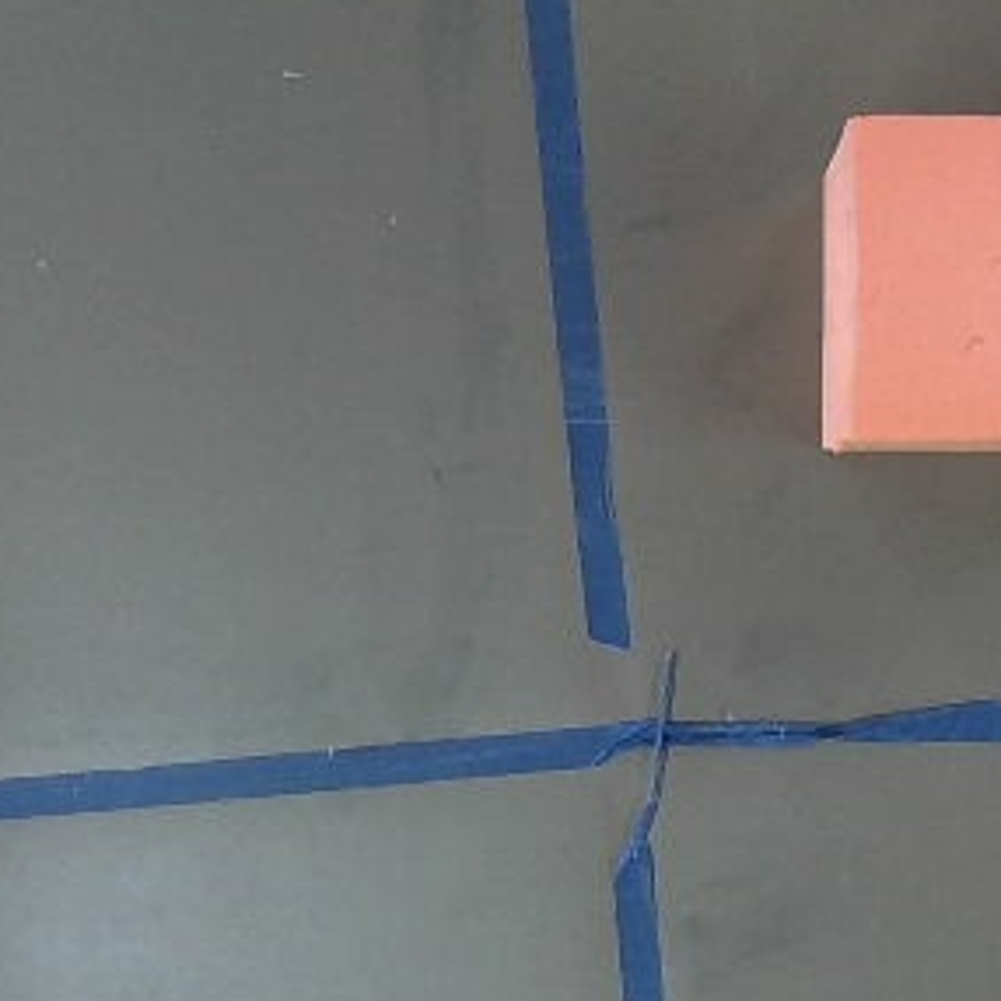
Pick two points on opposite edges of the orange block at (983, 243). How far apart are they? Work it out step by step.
Real size ≈ 6.4 cm
Edges: (983, 117), (983, 449)
Apparent size = 449 - 117 = 332 px
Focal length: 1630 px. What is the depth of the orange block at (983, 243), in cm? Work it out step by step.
Distance from the camera = focal length * real size / apparent size = 1630 * 6.4 / 332 = 31.4 cm
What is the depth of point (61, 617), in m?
0.39
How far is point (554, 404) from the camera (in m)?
0.38
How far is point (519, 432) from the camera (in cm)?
38.2
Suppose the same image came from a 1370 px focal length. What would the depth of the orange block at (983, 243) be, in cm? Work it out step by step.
Distance from the camera = focal length * real size / apparent size = 1370 * 6.4 / 332 = 26.4 cm
